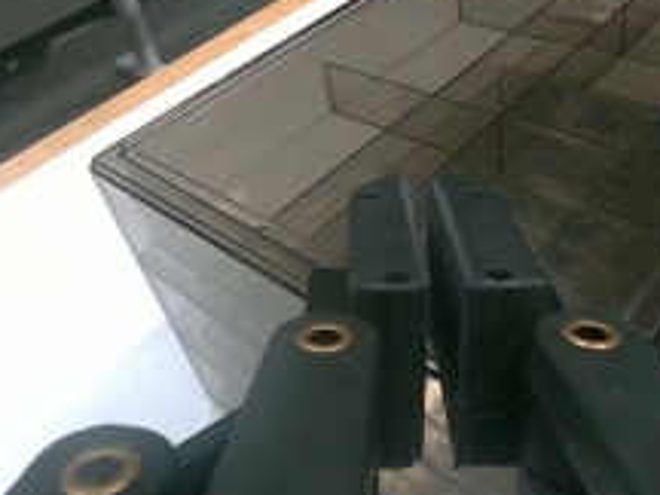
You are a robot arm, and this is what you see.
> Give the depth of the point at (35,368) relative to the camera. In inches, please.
about 10.3 in
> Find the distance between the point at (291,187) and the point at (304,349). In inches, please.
about 5.5 in
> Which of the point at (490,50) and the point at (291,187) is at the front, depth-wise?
the point at (291,187)
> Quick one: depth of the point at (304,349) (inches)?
about 2.9 in
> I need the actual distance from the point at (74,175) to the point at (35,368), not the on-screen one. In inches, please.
about 5.1 in
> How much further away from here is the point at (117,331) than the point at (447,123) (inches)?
about 2.7 in
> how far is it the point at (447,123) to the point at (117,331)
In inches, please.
about 6.1 in
